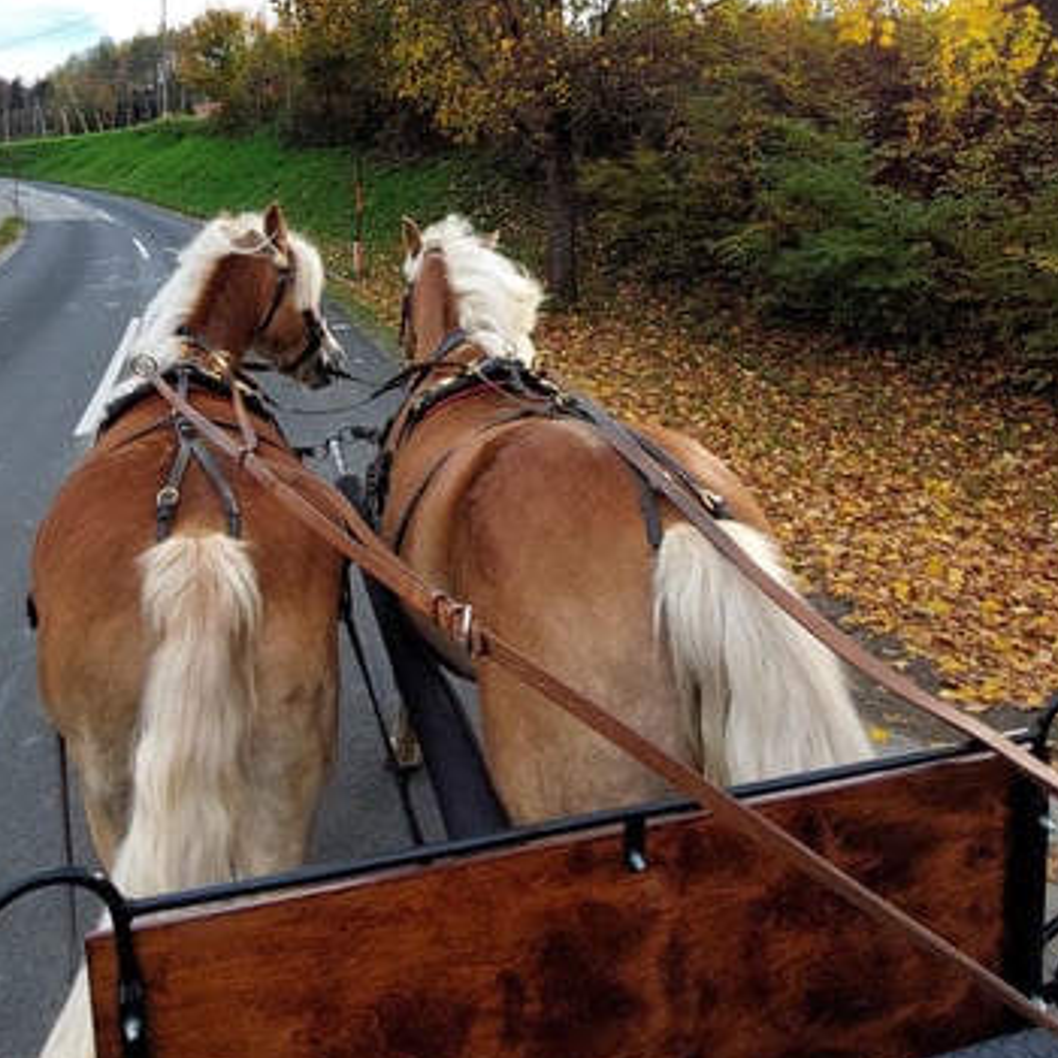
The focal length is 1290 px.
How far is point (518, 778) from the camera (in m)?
2.599
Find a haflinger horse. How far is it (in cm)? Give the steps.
Pixel: (584, 560)
Edge pixels: (409, 222), (742, 778)
Size in pixels = sqrt((742 - 409)^2 + (778 - 222)^2) = 648 px
Real size: about 132.1 cm
Distance = focal length * real size / size in pixels = 1290 * 132.1 / 648 = 263.0 cm
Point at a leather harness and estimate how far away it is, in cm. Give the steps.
Pixel: (527, 409)
Edge pixels: (397, 412), (723, 500)
Size in pixels = sqrt((723 - 397)^2 + (500 - 412)^2) = 338 px
Real size: about 87.1 cm
Distance = focal length * real size / size in pixels = 1290 * 87.1 / 338 = 332.4 cm
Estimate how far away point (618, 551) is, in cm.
262.3
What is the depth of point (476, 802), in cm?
261.5
